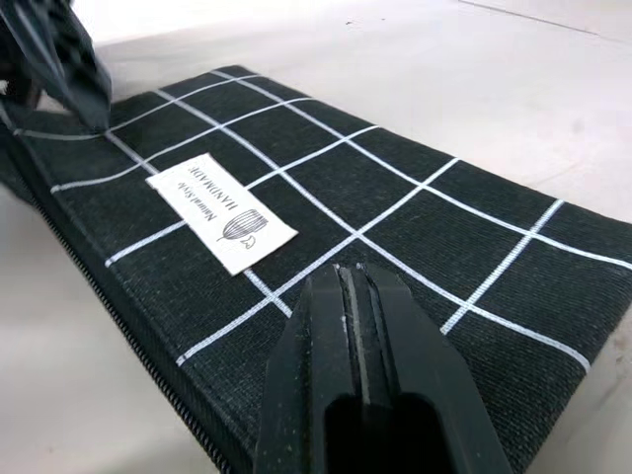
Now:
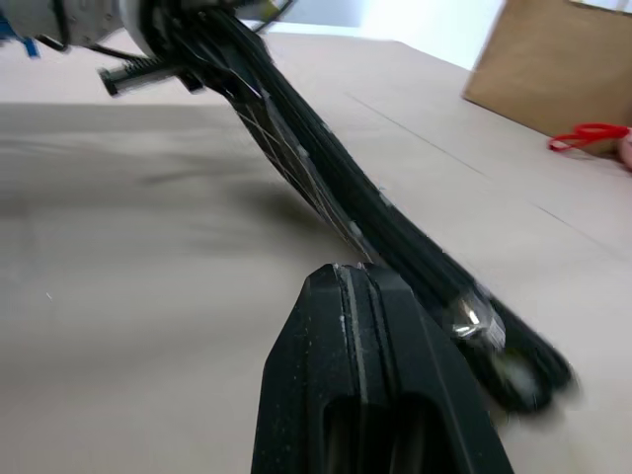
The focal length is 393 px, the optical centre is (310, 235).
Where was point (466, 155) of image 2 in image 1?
[558, 21]
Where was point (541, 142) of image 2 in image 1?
out of view
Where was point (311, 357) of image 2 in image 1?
on the gripper
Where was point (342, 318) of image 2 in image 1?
on the gripper
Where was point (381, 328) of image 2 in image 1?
on the gripper
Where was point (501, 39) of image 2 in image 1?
out of view
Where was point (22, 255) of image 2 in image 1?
out of view
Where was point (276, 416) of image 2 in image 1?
on the gripper
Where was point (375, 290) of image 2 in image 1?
on the gripper
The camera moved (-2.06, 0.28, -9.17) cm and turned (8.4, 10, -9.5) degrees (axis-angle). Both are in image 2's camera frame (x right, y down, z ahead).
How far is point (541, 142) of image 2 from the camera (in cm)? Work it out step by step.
Match in image 1: out of view, so can't triangulate
Depth by eye ≈ 50.9 cm
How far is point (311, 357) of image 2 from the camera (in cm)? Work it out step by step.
Match in image 1: it moves with the camera, so can't triangulate
Depth by eye ≈ 6.1 cm
